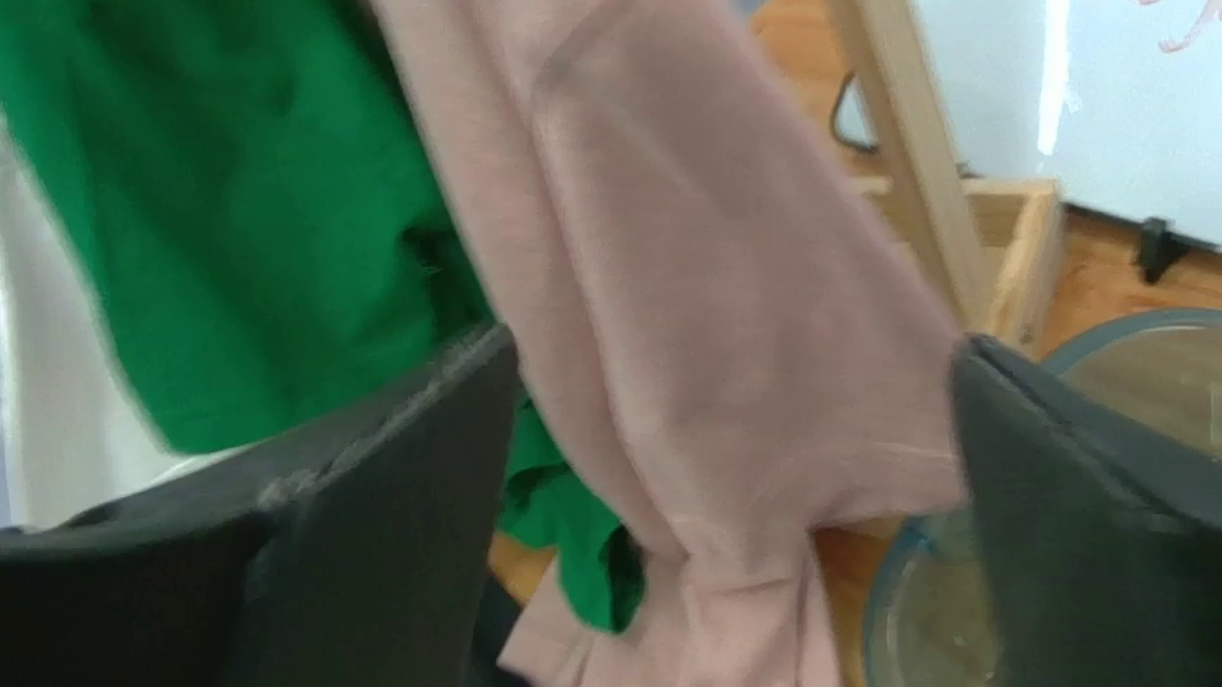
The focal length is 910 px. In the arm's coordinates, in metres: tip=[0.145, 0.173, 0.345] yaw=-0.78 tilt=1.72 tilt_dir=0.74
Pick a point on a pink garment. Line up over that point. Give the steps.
Pink garment: pixel (714, 301)
Where the gripper would land: below the picture
Gap right in the picture: about -0.049 m
Gap up in the picture: about 0.140 m
Picture right, in the arm's axes = (cos(yaw), sin(yaw)) = (cos(-0.78), sin(-0.78)) = (0.711, -0.703)
Picture up, in the arm's axes = (-sin(yaw), cos(yaw)) = (0.703, 0.711)
Move = gap right * picture right + gap up * picture up = -0.049 * (0.711, -0.703) + 0.140 * (0.703, 0.711) = (0.064, 0.134) m
Goal = tip + move = (0.145, 0.173) + (0.064, 0.134) = (0.209, 0.307) m
Length of the move = sqrt(0.064^2 + 0.134^2) = 0.148 m
Lined up to begin with (within 0.02 m)? 0.148 >= 0.02, so no
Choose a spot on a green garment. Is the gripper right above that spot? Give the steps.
Green garment: pixel (170, 34)
Where the gripper would land: below the picture
Gap right in the picture: about -0.198 m
Gap up in the picture: about 0.179 m
Picture right, in the arm's axes = (cos(yaw), sin(yaw)) = (cos(-0.78), sin(-0.78)) = (0.711, -0.703)
Picture up, in the arm's axes = (-sin(yaw), cos(yaw)) = (0.703, 0.711)
Move = gap right * picture right + gap up * picture up = -0.198 * (0.711, -0.703) + 0.179 * (0.703, 0.711) = (-0.015, 0.266) m
Goal = tip + move = (0.145, 0.173) + (-0.015, 0.266) = (0.130, 0.439) m
Length of the move = sqrt((-0.015)^2 + 0.266^2) = 0.266 m
Lined up (within 0.02 m)? 0.266 >= 0.02, so no
